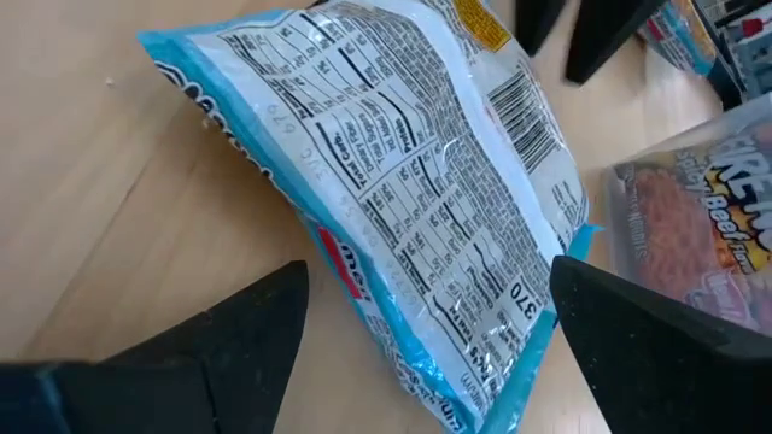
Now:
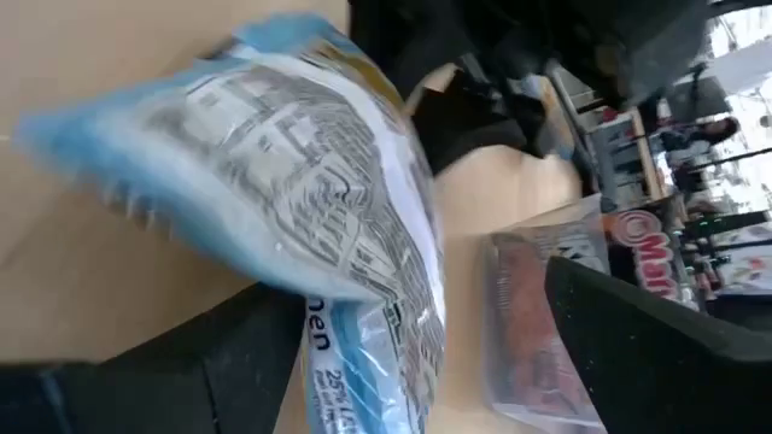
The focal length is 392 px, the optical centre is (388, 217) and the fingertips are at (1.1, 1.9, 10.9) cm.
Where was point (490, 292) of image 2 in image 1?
[619, 232]
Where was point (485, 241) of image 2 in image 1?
[608, 175]
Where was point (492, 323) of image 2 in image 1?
[625, 266]
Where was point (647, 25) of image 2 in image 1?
out of view
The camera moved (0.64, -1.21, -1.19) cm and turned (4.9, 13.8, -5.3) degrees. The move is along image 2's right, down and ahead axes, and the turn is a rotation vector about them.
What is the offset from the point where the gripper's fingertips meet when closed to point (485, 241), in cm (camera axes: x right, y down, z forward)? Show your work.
Same point in image 1: (608, 175)
Lens distortion: small, but the parallax is too slight for a reliable depth
Depth ≈ 28.4 cm
Right of the camera = (x - centre x) · depth / focal length = (485 - 388) · 28.4 / 392 = 7.0 cm
Down from the camera = (y - centre y) · depth / focal length = (241 - 217) · 28.4 / 392 = 1.7 cm
Offset = (right, down, depth) - fingertips = (7.0, 1.7, 28.4) - (1.1, 1.9, 10.9) = (5.9, -0.2, 17.5) cm
Would the fingertips close on that exact spot? no
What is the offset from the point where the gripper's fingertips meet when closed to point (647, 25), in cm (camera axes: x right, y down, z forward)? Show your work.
Same point in image 1: out of view, so can't triangulate
Depth ≈ 12.9 cm
Right of the camera = (x - centre x) · depth / focal length = (647 - 388) · 12.9 / 392 = 8.5 cm
Down from the camera = (y - centre y) · depth / focal length = (25 - 217) · 12.9 / 392 = -6.3 cm
Offset = (right, down, depth) - fingertips = (8.5, -6.3, 12.9) - (1.1, 1.9, 10.9) = (7.4, -8.2, 2.0) cm
Would the fingertips close on that exact spot? no
